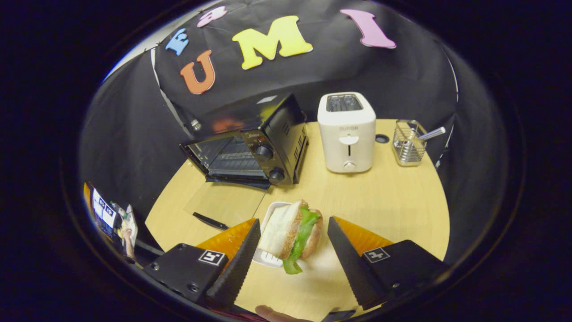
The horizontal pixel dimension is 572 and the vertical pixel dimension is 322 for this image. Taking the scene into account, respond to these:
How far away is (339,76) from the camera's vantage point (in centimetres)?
46.4

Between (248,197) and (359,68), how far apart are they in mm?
684

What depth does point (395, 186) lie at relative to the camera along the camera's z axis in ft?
0.922

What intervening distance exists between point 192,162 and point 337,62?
70.7 centimetres

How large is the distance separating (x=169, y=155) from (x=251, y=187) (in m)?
0.955

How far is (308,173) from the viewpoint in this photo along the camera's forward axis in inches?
15.87

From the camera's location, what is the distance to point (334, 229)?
0.127 meters

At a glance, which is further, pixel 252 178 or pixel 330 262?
pixel 252 178

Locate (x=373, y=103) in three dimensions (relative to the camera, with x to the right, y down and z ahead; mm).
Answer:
(386, -304, 504)

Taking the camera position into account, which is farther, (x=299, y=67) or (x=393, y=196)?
(x=299, y=67)

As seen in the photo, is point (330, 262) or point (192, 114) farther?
point (192, 114)

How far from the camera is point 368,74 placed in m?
0.407

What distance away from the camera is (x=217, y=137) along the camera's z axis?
0.963 feet

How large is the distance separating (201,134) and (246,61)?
0.490m

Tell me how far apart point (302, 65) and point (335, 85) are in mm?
174

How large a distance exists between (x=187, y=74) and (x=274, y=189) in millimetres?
959

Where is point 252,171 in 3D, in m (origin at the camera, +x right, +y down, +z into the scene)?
(-0.100, 0.025, 0.406)

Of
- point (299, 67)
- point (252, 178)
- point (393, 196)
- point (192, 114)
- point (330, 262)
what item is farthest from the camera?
point (192, 114)

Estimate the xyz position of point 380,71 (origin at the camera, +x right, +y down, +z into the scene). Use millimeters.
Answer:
(384, -436, 373)

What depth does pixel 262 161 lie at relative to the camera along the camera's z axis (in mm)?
296

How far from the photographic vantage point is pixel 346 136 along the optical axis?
0.913 feet

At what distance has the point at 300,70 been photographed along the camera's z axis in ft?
1.628

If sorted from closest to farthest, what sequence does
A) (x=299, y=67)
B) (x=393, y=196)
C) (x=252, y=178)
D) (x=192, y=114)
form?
(x=393, y=196), (x=252, y=178), (x=299, y=67), (x=192, y=114)
